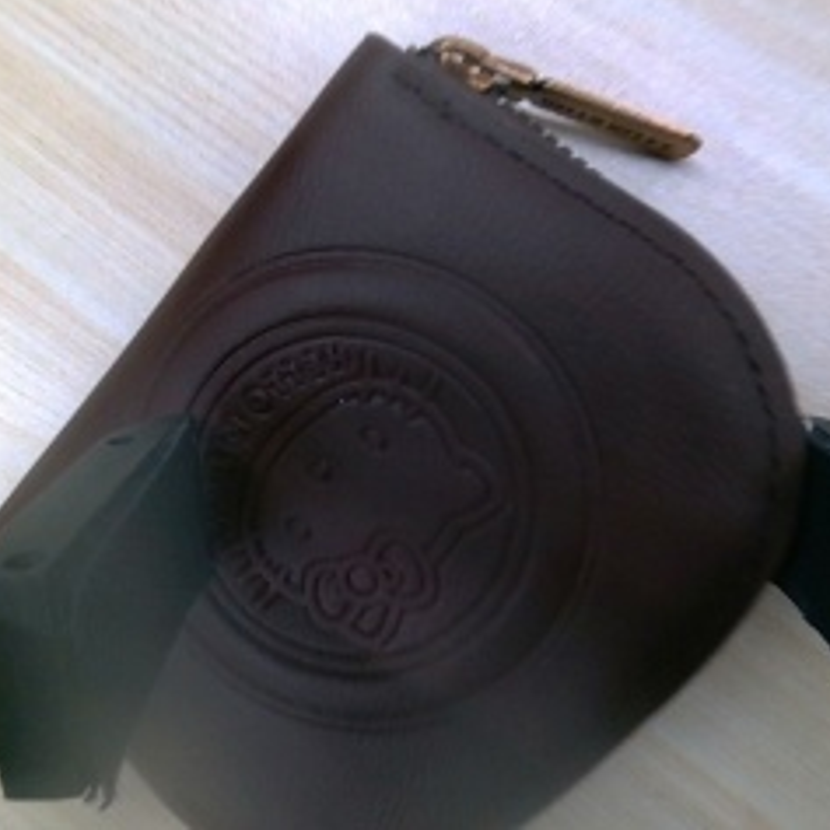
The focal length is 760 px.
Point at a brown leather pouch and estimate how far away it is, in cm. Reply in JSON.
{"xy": [464, 358], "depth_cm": 9.5}
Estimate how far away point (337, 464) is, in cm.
10.0
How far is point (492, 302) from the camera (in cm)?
9.3
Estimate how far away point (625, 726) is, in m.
0.100
